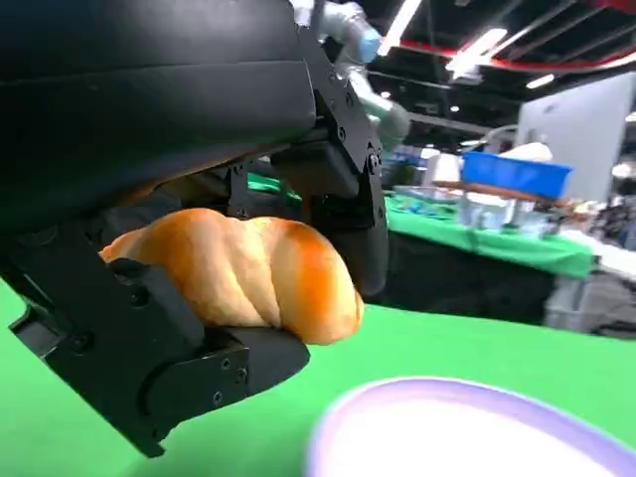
Is the spot at (x=489, y=68) or is the spot at (x=487, y=282) the farther one from the camera?
a. the spot at (x=489, y=68)
b. the spot at (x=487, y=282)
Answer: a.
Is the spot at (x=617, y=25) or is the spot at (x=542, y=57) the farther one from the camera?
a. the spot at (x=617, y=25)
b. the spot at (x=542, y=57)
Answer: b.
Is the spot at (x=573, y=192) or is the spot at (x=404, y=397) the farther one from the camera?
a. the spot at (x=404, y=397)
b. the spot at (x=573, y=192)
Answer: b.
I want to know how far the spot at (x=434, y=163) is from the camera.
a. 4.30 m
b. 9.35 m
c. 1.98 m
d. 0.91 m
Answer: c.
Taking depth into account, what's the distance between the spot at (x=573, y=192) and the spot at (x=434, y=163)?
a. 0.87 m
b. 0.41 m
Answer: a.
